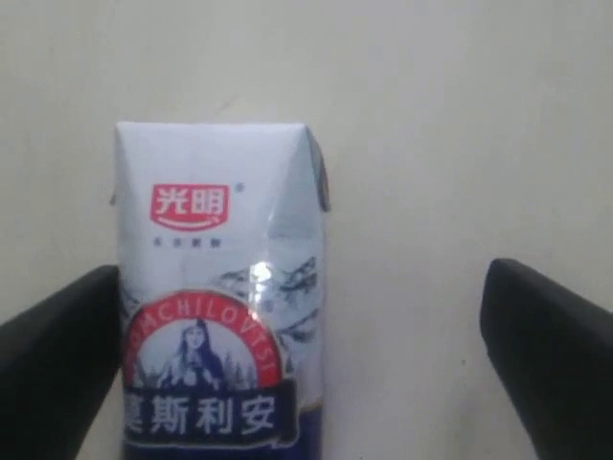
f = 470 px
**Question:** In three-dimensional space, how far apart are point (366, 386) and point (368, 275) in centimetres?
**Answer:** 3.2cm

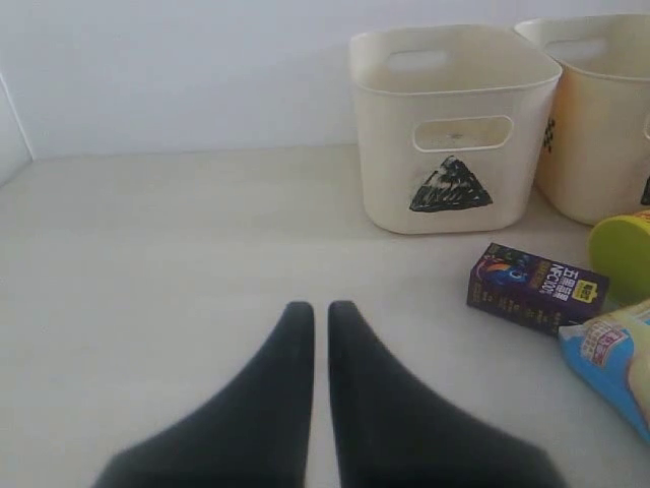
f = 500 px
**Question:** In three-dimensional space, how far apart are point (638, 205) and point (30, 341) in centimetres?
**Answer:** 53.2cm

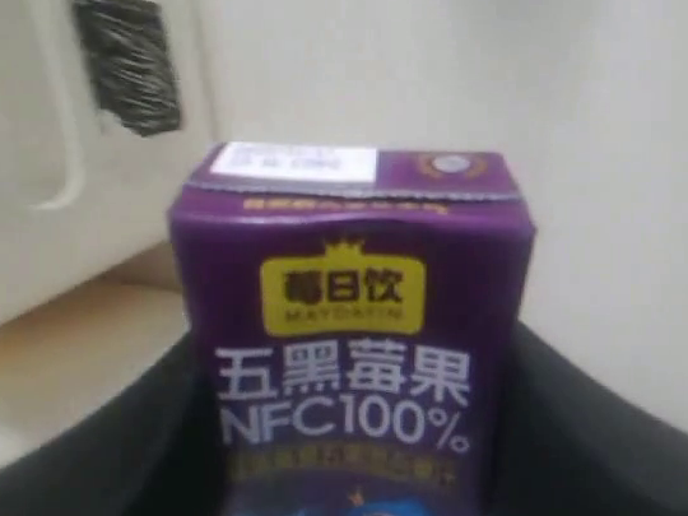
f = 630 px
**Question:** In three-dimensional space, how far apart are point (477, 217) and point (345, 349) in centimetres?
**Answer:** 2.7cm

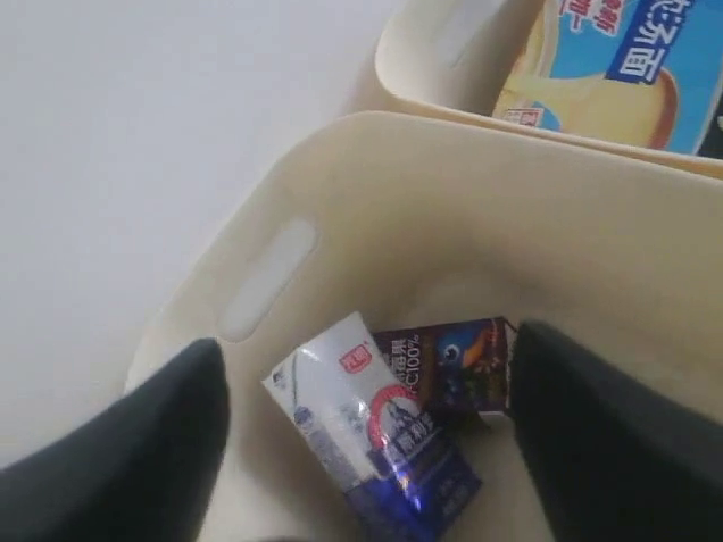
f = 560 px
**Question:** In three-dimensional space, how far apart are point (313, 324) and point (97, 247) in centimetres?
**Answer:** 12.0cm

